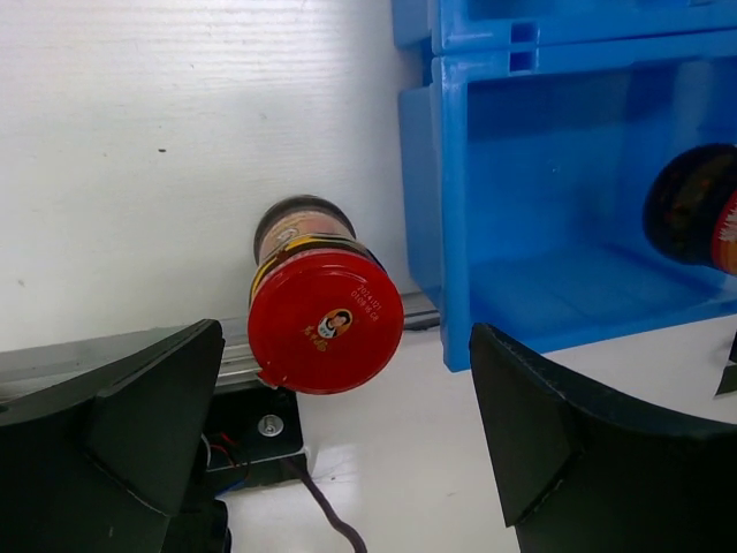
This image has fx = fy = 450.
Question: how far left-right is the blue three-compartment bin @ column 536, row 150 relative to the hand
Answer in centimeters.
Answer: right by 12.8

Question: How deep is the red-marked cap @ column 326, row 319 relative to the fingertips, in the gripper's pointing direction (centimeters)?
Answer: 2.3

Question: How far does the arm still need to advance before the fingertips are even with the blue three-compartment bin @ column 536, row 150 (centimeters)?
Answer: 19.0

